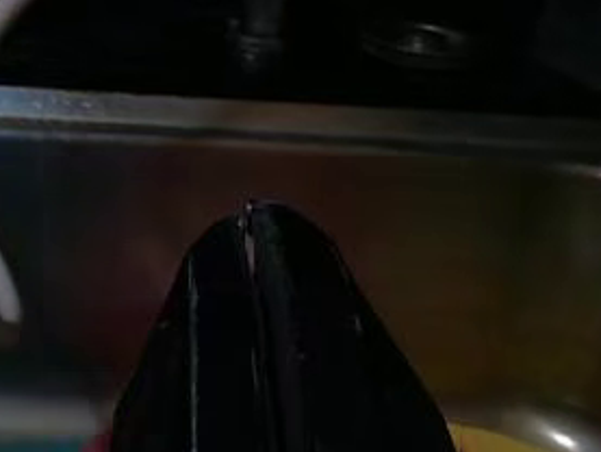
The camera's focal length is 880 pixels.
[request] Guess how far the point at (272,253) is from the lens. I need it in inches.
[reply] 3.6 inches.
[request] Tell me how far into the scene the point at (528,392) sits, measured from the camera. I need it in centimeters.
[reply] 56.6 centimeters.
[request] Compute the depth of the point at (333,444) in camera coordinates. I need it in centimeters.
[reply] 7.3 centimeters.
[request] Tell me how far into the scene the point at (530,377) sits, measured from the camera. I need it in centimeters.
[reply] 56.2 centimeters.
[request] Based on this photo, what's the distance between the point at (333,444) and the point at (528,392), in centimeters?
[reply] 51.7 centimeters.
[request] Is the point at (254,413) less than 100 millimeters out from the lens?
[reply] Yes.
